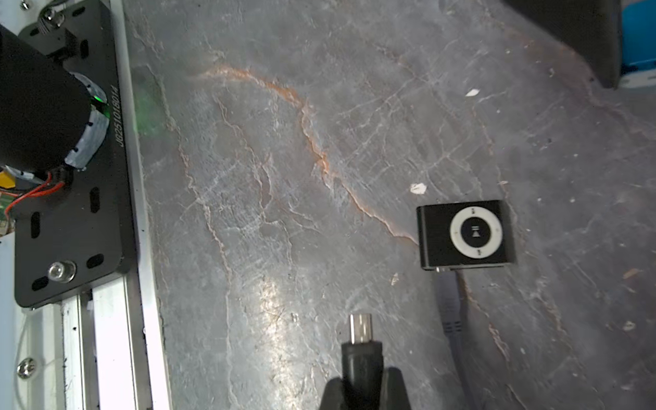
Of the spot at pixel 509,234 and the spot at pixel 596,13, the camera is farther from the spot at pixel 509,234.
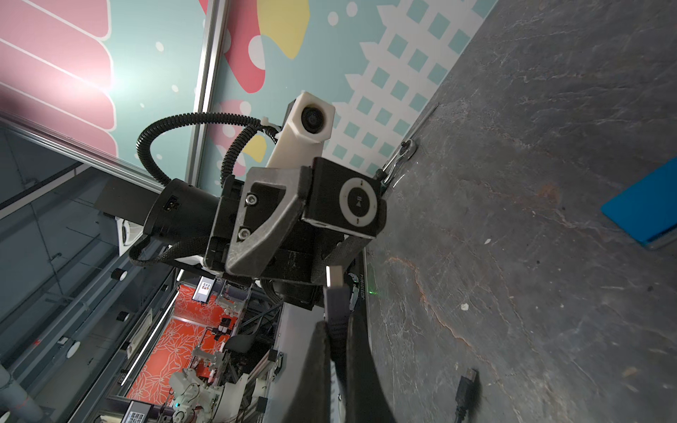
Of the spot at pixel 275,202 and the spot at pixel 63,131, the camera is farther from the spot at pixel 63,131.
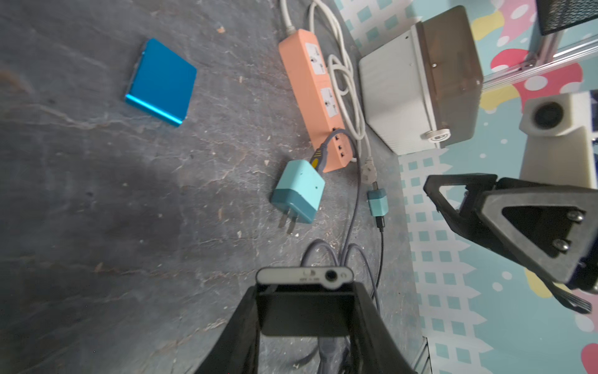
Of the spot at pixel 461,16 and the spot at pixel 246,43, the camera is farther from the spot at pixel 461,16.
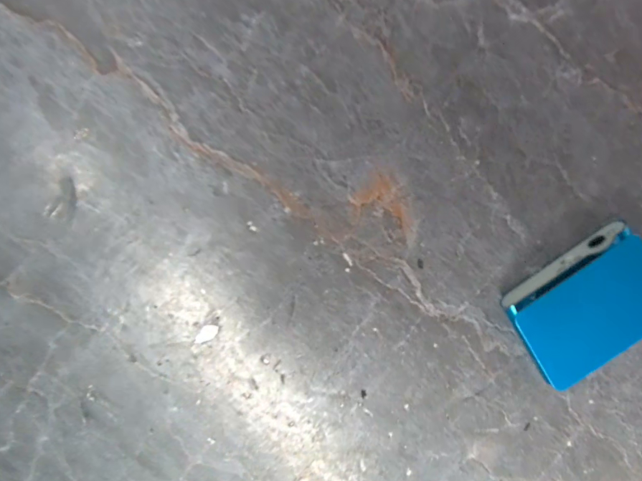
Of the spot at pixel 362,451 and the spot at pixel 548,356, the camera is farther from the spot at pixel 362,451.
